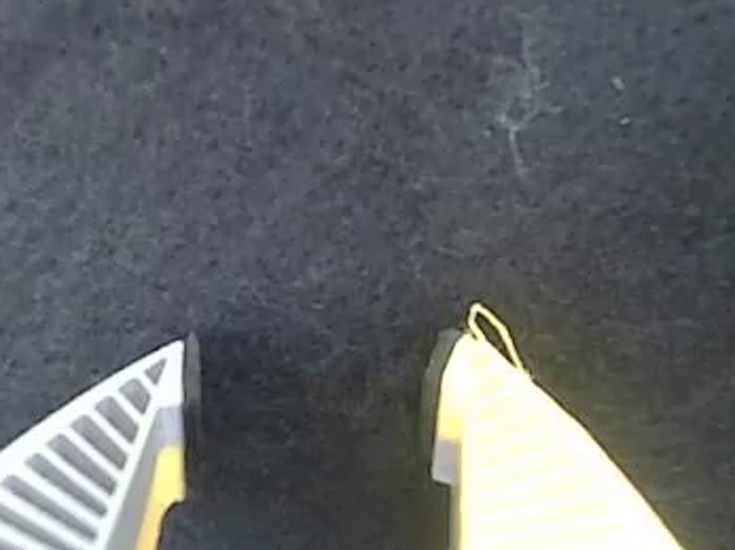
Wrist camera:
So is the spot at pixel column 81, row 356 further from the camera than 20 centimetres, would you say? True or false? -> false
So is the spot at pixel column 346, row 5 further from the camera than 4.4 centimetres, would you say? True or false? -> true
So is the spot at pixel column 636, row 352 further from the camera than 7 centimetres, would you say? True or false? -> true
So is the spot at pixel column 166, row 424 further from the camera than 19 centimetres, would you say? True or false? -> false
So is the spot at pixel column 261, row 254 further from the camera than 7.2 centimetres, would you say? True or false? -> true
